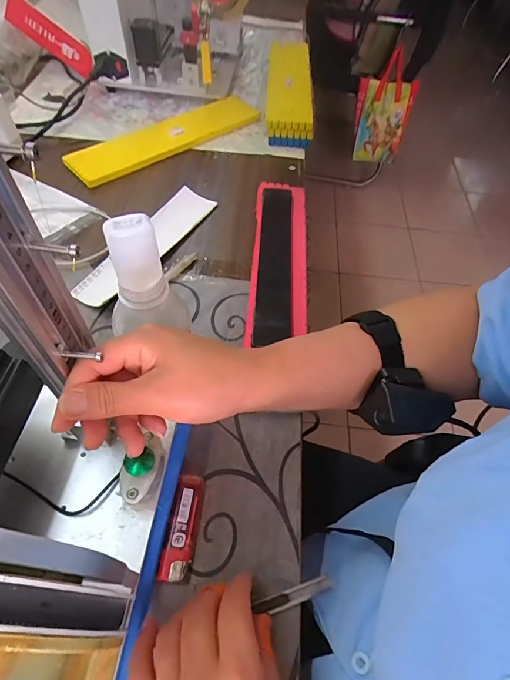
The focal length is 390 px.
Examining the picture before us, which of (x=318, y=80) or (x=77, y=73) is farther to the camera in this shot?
(x=318, y=80)

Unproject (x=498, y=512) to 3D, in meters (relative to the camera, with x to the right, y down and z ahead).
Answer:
(0.126, 0.089, 0.200)

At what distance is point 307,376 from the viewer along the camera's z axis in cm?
27.9

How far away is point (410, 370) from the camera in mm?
301

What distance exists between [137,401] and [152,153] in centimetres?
52.9

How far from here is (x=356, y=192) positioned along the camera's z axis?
1.535m

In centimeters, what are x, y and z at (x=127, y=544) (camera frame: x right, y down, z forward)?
(-9.6, 15.4, 29.1)

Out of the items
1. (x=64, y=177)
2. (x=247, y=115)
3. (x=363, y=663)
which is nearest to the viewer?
(x=363, y=663)

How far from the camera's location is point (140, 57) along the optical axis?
2.373 feet

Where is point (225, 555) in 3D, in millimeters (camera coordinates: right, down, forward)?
(-23, 173, 311)

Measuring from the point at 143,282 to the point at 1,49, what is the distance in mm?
755

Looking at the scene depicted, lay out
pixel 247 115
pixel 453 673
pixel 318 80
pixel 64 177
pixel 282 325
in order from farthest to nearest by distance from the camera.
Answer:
1. pixel 318 80
2. pixel 247 115
3. pixel 64 177
4. pixel 282 325
5. pixel 453 673

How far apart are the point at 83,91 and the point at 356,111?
1057 mm

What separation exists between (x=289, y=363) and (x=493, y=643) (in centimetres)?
17.5

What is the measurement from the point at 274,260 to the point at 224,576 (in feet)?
1.111

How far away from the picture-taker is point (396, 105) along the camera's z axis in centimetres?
127.8

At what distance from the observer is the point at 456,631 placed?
7.11 inches

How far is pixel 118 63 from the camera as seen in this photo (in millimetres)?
711

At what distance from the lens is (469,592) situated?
18.6 centimetres

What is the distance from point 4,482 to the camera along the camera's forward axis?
0.322 m

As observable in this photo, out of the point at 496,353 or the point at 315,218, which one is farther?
the point at 315,218

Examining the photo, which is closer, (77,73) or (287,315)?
(287,315)

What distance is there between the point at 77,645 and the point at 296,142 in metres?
0.716
